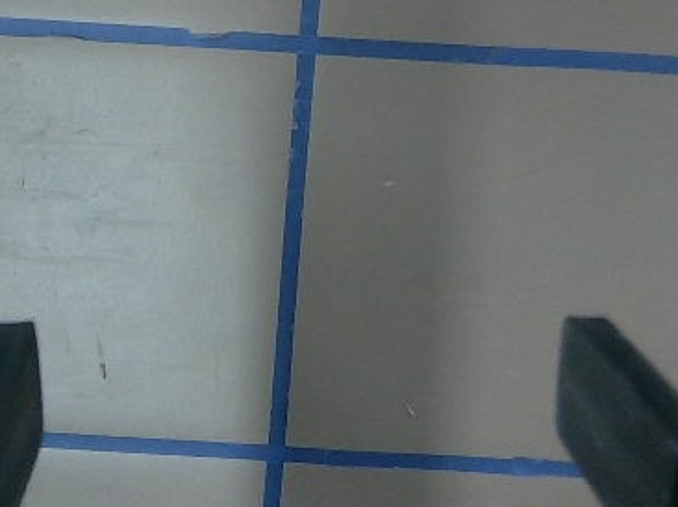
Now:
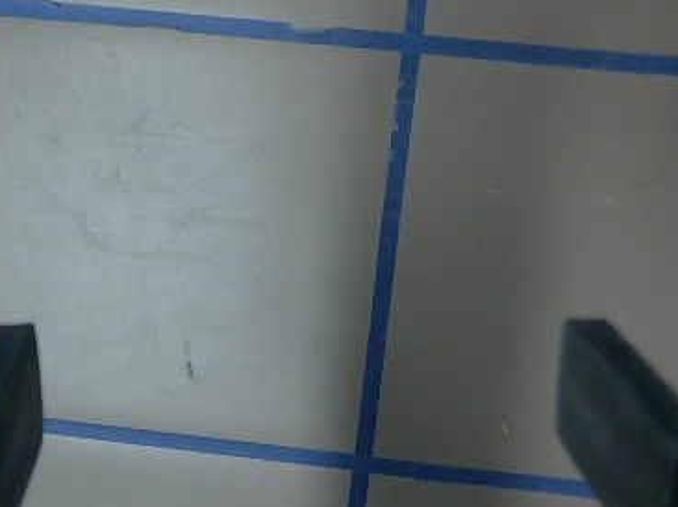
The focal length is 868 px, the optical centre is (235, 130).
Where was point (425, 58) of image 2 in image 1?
[320, 58]
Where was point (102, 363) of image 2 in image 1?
hidden
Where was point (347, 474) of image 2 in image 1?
[261, 465]
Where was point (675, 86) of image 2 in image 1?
[554, 78]
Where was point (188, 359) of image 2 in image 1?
[102, 362]
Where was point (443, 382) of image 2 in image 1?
[351, 370]
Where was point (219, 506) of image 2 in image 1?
[139, 504]
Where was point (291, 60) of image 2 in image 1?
[191, 64]
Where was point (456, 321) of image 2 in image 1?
[360, 311]
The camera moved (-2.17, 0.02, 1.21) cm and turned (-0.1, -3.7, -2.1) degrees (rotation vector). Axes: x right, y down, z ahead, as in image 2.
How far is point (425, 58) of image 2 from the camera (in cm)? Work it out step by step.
Same point in image 1: (320, 58)
Lens distortion: small
Corrected for the turn = (320, 58) rotated by (0.1, 3.7, 2.1) degrees = (380, 60)
Parallax in x = 380 - 425 = -45 px
Pixels from centre = 380 - 235 = 145 px
Depth = (focal length × move right - pixels from centre × move ahead) / parallax = (868 × (-2.17) - 145 × 1.21) / (-45) = (-1883.56 - 175.45) / (-45) = -2059.01 / (-45) = 45.8 cm
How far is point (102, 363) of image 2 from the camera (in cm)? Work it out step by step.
Same point in image 1: hidden, so can't triangulate
Depth ≈ 49.3 cm
